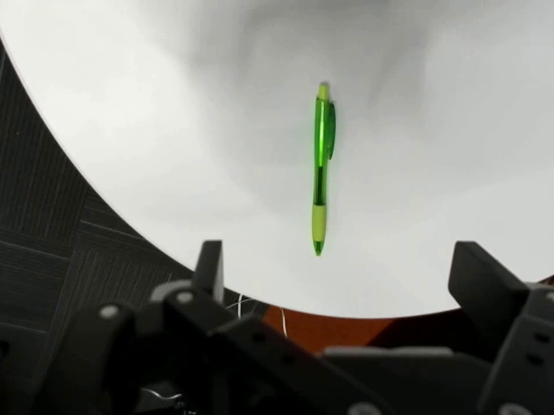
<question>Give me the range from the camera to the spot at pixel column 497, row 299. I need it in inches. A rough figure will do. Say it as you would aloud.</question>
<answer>five inches</answer>
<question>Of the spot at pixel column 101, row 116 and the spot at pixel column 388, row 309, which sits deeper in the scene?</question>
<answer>the spot at pixel column 388, row 309</answer>
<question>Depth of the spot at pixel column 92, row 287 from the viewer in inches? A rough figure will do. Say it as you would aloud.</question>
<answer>forty-six inches</answer>
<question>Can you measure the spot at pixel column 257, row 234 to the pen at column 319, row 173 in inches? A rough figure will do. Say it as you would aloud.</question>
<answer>three inches</answer>
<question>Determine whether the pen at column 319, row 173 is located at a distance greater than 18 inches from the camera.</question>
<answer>no</answer>
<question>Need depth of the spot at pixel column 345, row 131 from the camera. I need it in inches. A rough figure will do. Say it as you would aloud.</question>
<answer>thirteen inches</answer>
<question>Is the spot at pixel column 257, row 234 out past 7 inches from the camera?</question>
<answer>yes</answer>
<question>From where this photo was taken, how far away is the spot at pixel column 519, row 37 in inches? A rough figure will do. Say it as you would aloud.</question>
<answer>twelve inches</answer>
